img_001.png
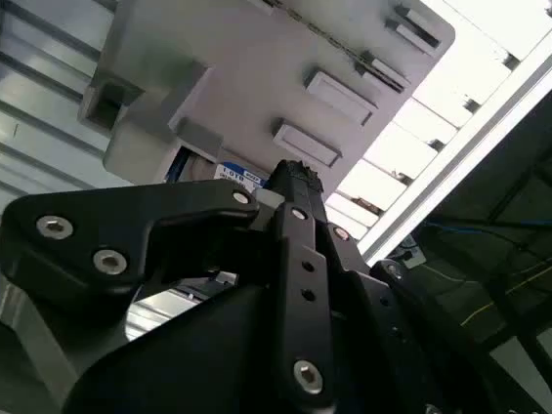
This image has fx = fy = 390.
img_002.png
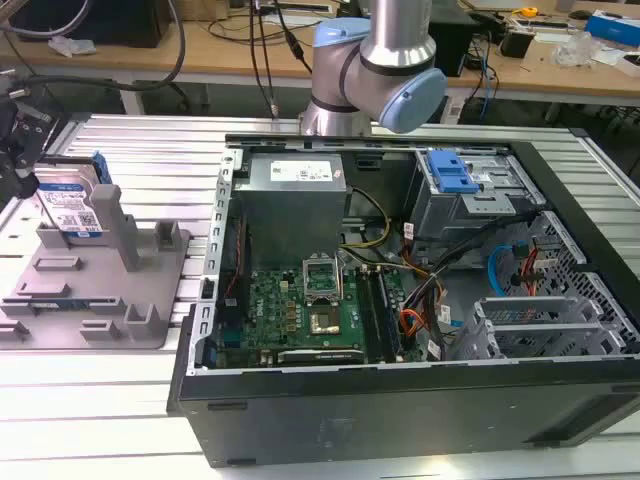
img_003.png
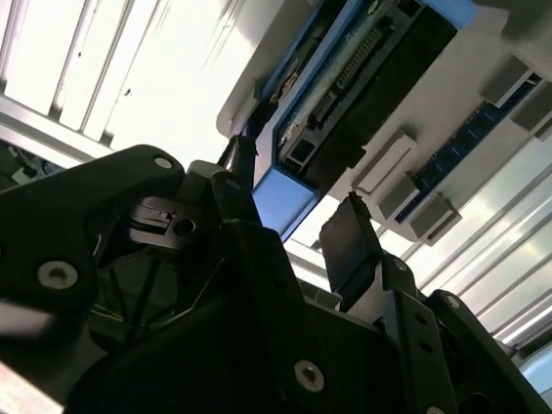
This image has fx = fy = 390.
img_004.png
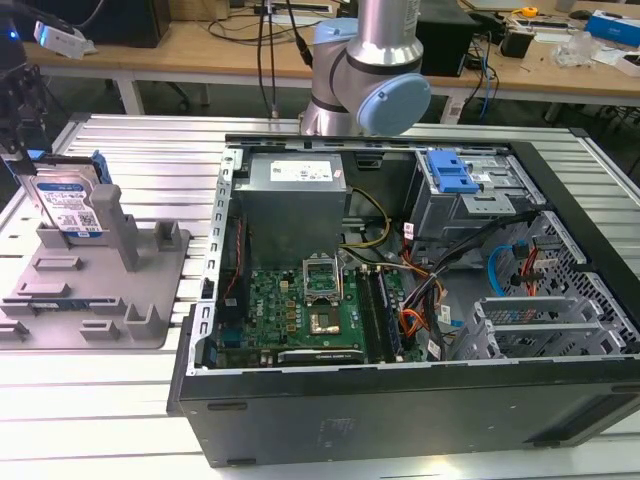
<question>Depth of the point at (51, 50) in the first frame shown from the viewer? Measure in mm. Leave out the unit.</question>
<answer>291</answer>
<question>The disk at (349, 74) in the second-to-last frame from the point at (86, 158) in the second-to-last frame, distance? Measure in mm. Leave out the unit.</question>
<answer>250</answer>
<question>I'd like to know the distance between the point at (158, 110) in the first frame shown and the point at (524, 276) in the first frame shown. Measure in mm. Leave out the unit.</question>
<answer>1594</answer>
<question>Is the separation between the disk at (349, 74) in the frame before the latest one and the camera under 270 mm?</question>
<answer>yes</answer>
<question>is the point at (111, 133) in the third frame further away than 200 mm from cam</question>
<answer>yes</answer>
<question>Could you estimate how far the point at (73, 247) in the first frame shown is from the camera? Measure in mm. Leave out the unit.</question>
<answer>68</answer>
